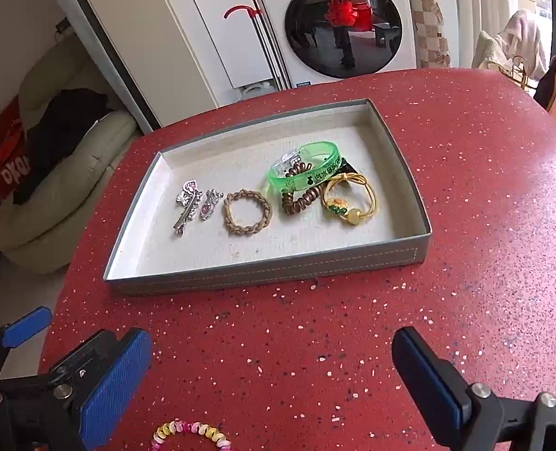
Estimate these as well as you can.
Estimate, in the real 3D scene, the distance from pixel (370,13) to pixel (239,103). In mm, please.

914 millimeters

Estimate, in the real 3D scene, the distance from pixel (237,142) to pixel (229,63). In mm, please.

1018 millimeters

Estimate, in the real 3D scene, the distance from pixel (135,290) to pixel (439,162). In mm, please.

337 millimeters

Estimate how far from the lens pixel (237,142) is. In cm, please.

36.4 centimeters

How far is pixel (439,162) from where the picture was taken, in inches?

10.4 inches

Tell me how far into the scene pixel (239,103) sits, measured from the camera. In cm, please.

47.9 centimeters

